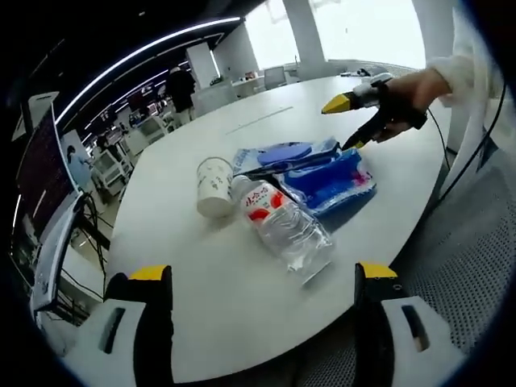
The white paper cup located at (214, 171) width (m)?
About 0.048 m, judging by the image.
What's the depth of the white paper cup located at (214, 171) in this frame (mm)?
I'd estimate 249 mm.
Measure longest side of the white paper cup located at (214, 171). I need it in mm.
About 96 mm, I think.
